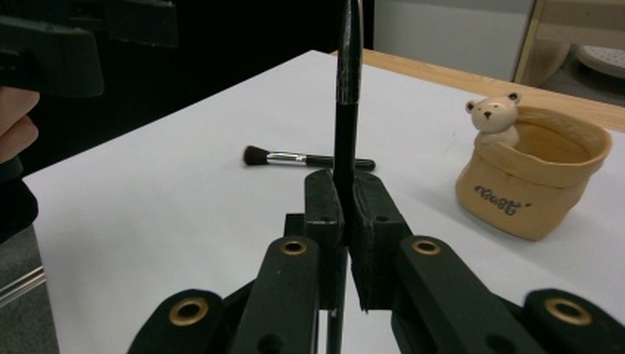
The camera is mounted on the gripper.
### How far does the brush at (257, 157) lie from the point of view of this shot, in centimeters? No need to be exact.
Roughly 36 centimeters.

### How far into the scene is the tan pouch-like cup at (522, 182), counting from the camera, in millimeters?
The tan pouch-like cup at (522, 182) sits about 216 millimeters away.

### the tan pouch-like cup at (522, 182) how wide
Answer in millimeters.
Maybe 69 millimeters.

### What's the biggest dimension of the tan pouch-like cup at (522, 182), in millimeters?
Probably 97 millimeters.

